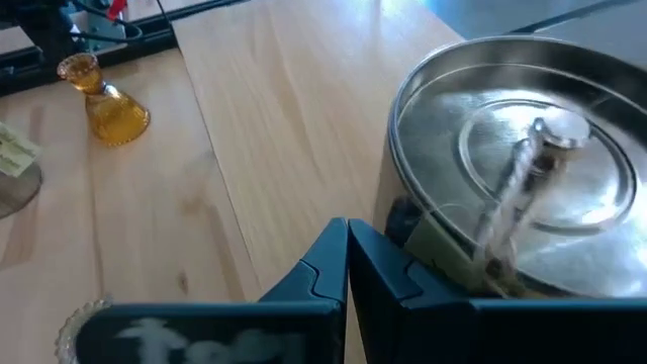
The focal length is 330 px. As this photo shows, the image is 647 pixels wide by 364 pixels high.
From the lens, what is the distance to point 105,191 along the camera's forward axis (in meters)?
0.36

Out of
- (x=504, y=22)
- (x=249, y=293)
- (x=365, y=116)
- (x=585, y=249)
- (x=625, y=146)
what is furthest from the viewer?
(x=504, y=22)

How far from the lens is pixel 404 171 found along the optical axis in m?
0.12

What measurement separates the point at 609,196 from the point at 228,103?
0.647ft

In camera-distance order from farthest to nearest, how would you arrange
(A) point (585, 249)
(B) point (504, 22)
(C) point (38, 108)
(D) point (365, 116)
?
1. (B) point (504, 22)
2. (C) point (38, 108)
3. (D) point (365, 116)
4. (A) point (585, 249)

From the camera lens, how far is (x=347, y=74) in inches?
8.80

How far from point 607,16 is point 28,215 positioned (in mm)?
2750

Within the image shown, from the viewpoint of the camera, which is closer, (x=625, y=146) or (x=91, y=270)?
(x=625, y=146)

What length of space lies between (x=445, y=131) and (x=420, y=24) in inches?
6.38

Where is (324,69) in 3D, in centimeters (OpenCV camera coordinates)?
(0.1, -7.9, 22.8)

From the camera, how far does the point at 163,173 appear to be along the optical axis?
370mm

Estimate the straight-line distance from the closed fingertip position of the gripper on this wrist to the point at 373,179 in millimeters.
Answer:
70

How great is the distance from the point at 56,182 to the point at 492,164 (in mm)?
441

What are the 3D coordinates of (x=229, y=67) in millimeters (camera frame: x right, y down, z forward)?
(-66, -82, 234)

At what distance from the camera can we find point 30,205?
353 mm

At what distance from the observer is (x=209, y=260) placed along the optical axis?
1.015 ft

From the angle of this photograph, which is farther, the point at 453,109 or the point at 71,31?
the point at 71,31

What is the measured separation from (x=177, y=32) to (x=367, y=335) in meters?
0.27

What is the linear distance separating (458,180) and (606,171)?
0.06 meters

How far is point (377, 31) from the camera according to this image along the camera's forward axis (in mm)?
251

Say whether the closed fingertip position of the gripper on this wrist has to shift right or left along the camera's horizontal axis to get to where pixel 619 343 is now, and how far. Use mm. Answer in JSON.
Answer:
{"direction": "right", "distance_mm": 23}

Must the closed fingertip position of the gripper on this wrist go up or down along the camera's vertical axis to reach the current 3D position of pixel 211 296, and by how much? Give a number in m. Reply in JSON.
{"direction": "down", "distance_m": 0.082}

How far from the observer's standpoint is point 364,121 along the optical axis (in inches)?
7.81

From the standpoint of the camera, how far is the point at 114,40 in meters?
0.47

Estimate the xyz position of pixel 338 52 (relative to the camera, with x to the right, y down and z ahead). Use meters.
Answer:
(0.011, -0.095, 0.238)

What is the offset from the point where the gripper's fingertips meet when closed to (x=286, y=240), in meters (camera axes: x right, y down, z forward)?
(-0.028, 0.009, 0.048)

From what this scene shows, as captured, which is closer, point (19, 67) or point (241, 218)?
point (241, 218)
